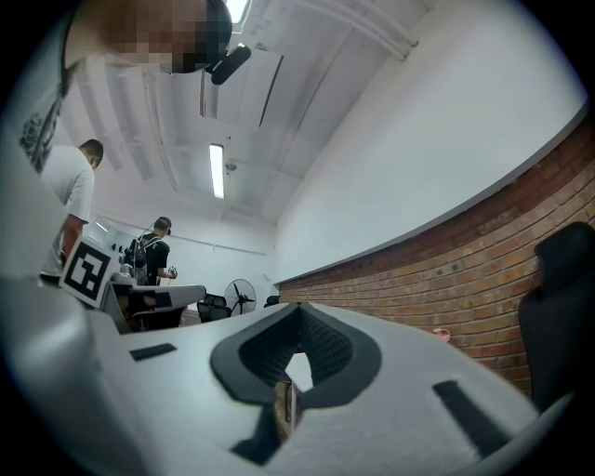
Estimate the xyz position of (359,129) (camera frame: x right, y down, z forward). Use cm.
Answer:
(58.5, -102.4, 110.2)

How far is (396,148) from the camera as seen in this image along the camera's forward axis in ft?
2.352

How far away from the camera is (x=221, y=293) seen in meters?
2.647

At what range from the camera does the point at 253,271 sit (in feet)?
10.246

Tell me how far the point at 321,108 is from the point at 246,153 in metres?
1.437

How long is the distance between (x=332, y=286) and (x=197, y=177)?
3.552m

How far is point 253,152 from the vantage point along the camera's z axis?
6.939 ft

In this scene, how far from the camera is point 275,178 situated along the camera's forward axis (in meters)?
2.486

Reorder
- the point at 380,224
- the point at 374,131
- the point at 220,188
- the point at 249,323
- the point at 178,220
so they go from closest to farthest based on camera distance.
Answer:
the point at 249,323 < the point at 380,224 < the point at 374,131 < the point at 220,188 < the point at 178,220

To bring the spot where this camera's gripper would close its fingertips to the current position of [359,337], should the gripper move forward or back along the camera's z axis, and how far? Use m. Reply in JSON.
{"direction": "back", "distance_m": 0.045}

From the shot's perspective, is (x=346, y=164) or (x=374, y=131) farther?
(x=346, y=164)

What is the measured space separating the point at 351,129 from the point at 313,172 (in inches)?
34.25

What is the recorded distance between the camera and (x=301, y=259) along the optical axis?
1813 mm

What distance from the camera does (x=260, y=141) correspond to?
6.381 feet

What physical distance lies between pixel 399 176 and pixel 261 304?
10.508ft

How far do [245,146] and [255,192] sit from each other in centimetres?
106.3

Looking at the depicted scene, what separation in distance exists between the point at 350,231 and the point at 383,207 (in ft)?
1.071

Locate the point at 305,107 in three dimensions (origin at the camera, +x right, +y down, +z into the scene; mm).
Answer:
(80, -1546, 1338)

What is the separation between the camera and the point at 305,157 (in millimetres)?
2017

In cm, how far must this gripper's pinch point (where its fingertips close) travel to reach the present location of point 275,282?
289.5

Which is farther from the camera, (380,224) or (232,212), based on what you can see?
(232,212)

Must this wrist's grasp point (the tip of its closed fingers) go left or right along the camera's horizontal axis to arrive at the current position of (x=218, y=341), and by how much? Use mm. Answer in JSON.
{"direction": "left", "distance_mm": 34}

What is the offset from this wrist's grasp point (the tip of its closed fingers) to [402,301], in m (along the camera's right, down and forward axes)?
(0.616, 0.336, 0.565)

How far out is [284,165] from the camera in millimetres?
2194

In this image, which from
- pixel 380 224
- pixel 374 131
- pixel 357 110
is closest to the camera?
pixel 380 224

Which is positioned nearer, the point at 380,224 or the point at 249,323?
the point at 249,323

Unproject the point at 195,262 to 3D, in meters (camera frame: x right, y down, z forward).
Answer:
(-2.286, 0.599, 2.678)
